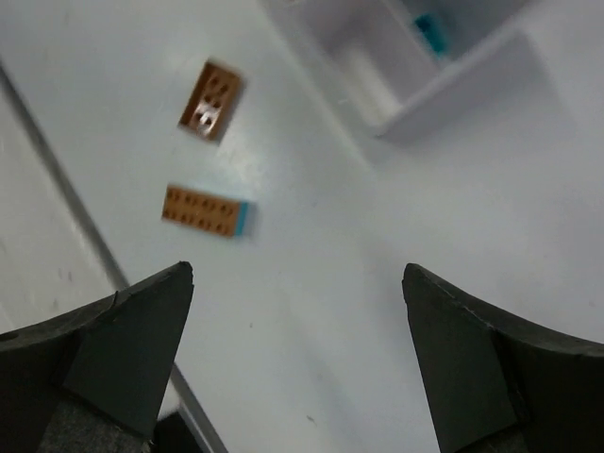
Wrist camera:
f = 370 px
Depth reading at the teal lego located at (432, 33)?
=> Around 0.270 metres.
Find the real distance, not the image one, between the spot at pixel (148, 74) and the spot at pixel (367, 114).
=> Around 0.202 metres.
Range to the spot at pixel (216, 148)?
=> Around 0.329 metres.
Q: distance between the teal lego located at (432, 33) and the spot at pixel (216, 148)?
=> Around 0.197 metres.
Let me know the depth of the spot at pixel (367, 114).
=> Around 0.303 metres.
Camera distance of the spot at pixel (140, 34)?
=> Around 0.332 metres.
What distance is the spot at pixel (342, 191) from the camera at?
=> Around 0.314 metres.
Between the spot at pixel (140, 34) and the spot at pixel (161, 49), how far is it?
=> Around 0.026 metres.
